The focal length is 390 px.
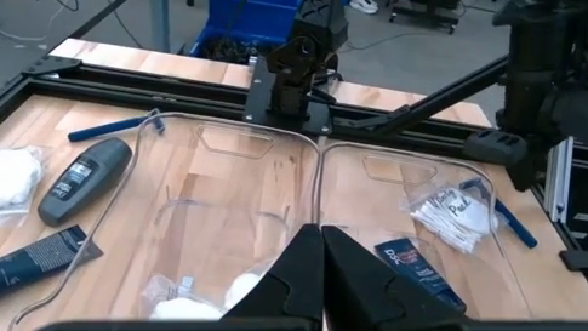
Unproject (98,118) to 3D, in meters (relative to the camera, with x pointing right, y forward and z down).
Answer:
(-0.266, 0.529, -0.064)

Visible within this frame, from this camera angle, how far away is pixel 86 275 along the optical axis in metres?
0.349

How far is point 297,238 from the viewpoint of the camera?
96 millimetres

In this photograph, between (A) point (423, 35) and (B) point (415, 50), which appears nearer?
(B) point (415, 50)

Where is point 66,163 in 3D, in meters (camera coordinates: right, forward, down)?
(-0.268, 0.453, -0.003)

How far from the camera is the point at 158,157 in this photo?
48.7cm

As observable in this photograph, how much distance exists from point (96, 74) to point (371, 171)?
431mm

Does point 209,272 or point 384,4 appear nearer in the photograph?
point 209,272

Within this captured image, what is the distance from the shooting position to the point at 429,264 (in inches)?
15.88

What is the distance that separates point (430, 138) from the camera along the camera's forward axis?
0.597 m

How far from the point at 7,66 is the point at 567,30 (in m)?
2.537

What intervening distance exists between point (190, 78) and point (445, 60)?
2925 mm

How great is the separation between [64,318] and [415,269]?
324 mm

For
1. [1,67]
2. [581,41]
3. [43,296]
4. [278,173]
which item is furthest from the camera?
[1,67]

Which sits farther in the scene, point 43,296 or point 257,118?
point 257,118

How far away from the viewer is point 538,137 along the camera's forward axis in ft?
1.430

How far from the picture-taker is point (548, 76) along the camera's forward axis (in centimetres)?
40.0

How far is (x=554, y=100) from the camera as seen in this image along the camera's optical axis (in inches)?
15.90

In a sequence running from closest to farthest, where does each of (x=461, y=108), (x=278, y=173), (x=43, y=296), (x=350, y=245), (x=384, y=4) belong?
(x=350, y=245) → (x=43, y=296) → (x=278, y=173) → (x=461, y=108) → (x=384, y=4)

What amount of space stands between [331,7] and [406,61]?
271.6 cm

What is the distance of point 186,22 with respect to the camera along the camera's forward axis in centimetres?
287.0

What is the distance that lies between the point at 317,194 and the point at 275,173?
0.059m

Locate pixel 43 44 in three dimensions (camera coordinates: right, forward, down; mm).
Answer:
(-1506, 2325, -727)
